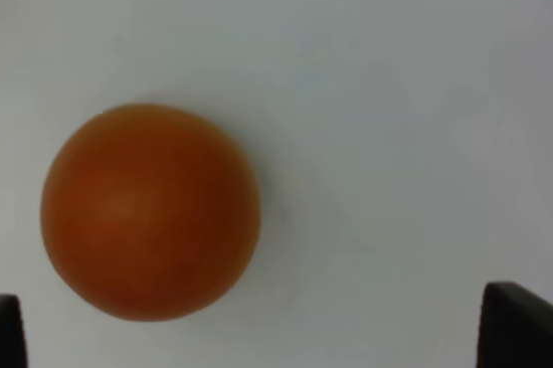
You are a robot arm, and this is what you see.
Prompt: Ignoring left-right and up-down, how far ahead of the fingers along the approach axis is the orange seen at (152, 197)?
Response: About 3.8 cm

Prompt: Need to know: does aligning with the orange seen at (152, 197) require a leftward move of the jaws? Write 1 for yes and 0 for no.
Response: 1

